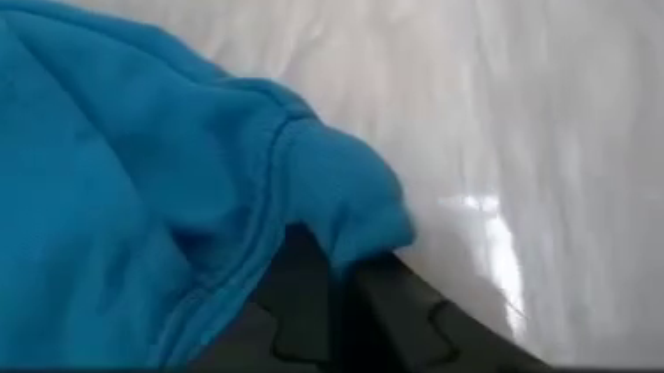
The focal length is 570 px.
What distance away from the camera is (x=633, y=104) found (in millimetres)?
103

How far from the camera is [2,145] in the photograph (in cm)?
11.7

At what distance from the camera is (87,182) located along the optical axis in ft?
0.38

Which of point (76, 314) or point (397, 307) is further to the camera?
point (76, 314)

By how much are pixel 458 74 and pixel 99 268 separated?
8.0 cm

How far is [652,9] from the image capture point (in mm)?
105

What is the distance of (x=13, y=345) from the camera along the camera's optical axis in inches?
4.37

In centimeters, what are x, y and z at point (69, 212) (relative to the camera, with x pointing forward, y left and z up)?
(11.4, 5.5, -0.5)

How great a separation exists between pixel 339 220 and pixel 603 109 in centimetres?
5.0

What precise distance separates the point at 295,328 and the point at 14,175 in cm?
8.1

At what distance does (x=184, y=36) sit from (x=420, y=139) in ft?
0.17

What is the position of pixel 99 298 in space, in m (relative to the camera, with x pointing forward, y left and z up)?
(0.113, 0.047, -0.023)

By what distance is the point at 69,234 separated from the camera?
0.372 feet

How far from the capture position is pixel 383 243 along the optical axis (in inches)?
3.88

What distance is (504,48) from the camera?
0.10 metres

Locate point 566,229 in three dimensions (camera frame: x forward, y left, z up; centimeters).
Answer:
(10.2, -3.9, -0.7)

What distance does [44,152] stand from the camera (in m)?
0.12

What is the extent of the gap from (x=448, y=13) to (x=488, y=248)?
0.141 feet

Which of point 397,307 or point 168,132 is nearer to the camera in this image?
point 397,307

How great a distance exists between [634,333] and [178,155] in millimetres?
87
